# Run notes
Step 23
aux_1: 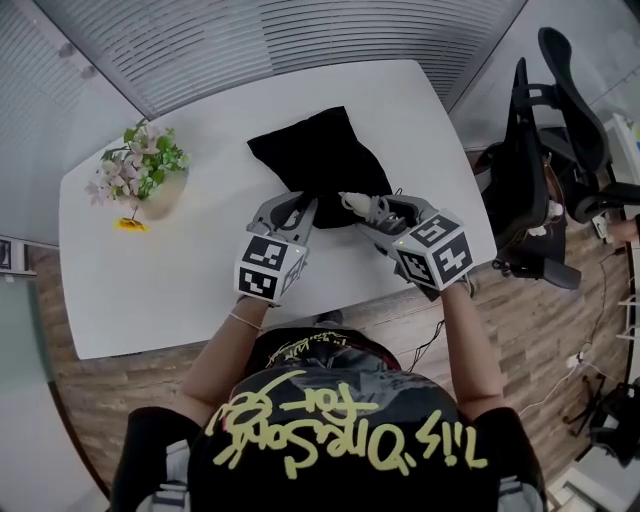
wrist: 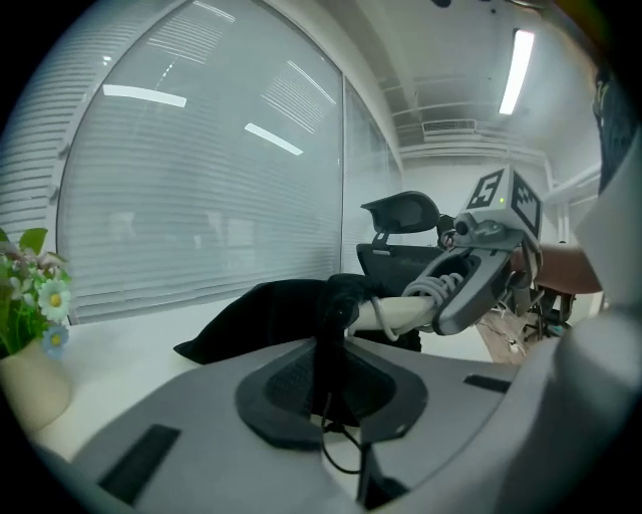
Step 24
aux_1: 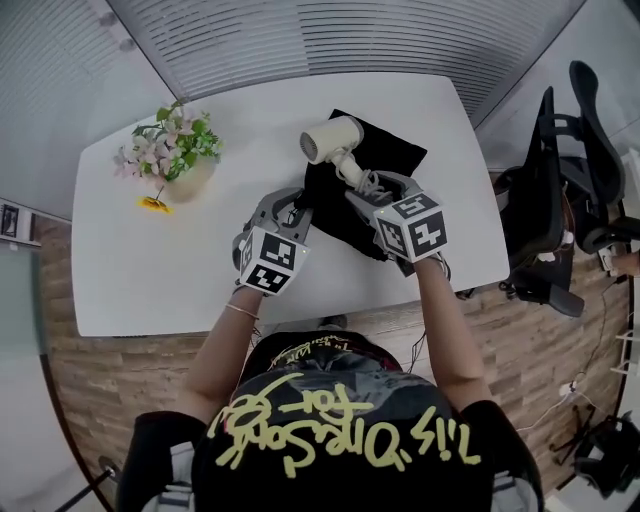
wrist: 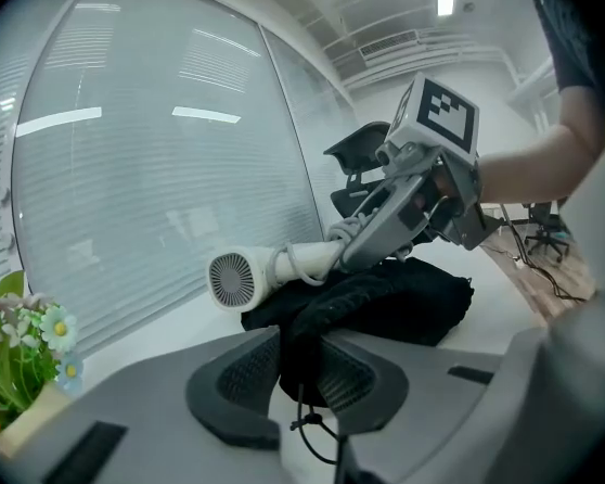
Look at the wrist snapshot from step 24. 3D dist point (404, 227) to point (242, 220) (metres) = 0.503
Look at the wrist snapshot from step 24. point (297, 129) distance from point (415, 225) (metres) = 0.949
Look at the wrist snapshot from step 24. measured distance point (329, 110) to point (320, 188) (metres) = 1.024
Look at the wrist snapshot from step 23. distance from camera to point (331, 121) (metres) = 0.723
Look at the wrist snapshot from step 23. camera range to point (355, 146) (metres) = 0.965
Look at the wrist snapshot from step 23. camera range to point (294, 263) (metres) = 0.626
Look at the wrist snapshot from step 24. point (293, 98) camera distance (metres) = 0.832
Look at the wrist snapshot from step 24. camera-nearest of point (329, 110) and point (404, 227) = point (404, 227)
